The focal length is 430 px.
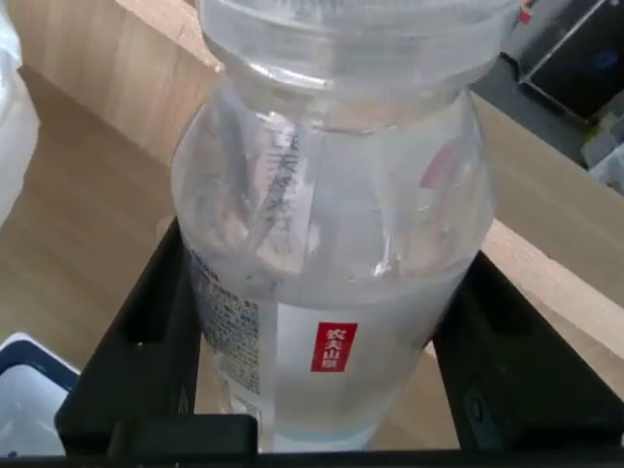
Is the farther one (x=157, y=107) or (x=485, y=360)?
(x=157, y=107)

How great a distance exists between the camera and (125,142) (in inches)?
21.08

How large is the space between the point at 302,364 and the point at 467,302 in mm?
37

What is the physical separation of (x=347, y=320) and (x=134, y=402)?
0.128ft

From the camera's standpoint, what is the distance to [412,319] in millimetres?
85

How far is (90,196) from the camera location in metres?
0.458

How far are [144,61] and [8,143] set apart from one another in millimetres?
188

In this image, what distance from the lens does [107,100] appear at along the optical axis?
20.26 inches

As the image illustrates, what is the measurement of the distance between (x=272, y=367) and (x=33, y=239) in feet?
1.315

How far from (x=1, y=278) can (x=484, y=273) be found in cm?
40.5

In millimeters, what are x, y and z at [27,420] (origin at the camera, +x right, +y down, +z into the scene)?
(-176, 116, 247)

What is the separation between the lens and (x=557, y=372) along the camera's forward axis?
78 millimetres

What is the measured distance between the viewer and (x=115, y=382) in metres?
0.071

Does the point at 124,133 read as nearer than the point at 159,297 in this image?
No

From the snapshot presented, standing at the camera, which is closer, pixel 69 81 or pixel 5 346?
pixel 5 346

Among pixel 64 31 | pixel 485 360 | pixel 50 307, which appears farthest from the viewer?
pixel 64 31

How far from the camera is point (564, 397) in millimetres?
74

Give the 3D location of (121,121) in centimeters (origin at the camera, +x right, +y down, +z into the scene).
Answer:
(-24.4, -14.5, 52.5)

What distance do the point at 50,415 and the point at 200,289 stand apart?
0.794 ft

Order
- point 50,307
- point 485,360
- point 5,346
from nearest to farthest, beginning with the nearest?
point 485,360, point 5,346, point 50,307

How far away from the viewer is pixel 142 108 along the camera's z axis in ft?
1.648

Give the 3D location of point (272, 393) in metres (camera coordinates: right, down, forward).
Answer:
(-0.010, 0.038, 0.101)

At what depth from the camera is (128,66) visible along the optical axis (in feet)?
1.564
